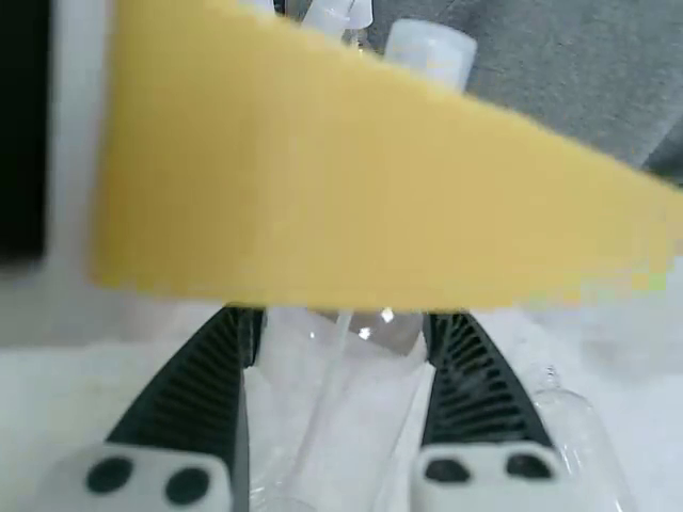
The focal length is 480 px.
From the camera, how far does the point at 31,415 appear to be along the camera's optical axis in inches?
8.30

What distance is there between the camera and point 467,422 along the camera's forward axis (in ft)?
0.29

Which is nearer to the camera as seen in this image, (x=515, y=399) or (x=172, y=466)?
(x=172, y=466)

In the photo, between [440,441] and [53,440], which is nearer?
[440,441]

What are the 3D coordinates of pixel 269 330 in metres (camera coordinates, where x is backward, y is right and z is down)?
(-0.139, -0.024, 0.021)

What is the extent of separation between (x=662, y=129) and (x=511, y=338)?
218 millimetres

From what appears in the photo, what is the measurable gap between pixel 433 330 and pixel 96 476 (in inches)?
3.02

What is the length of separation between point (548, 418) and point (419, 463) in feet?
0.71

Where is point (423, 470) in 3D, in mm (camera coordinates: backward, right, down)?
(-74, 11, 33)

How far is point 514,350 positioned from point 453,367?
0.21 meters

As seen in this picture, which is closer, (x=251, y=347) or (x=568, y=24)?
(x=251, y=347)

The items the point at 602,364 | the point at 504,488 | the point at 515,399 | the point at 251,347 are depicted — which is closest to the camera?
the point at 504,488

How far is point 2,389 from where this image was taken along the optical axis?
0.709 ft

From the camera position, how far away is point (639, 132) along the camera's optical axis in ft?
1.26

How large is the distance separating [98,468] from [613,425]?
27.8cm

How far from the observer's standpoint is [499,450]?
77mm

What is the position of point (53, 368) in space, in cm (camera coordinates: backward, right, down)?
(-23.0, -14.2, 5.4)

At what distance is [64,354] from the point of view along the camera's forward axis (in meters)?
0.24

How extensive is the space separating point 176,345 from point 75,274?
0.08 meters

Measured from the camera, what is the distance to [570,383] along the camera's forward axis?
0.29m

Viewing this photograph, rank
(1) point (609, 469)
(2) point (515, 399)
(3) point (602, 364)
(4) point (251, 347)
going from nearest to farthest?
(2) point (515, 399) < (4) point (251, 347) < (1) point (609, 469) < (3) point (602, 364)

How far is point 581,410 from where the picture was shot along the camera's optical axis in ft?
0.90

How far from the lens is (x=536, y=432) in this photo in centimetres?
8.4
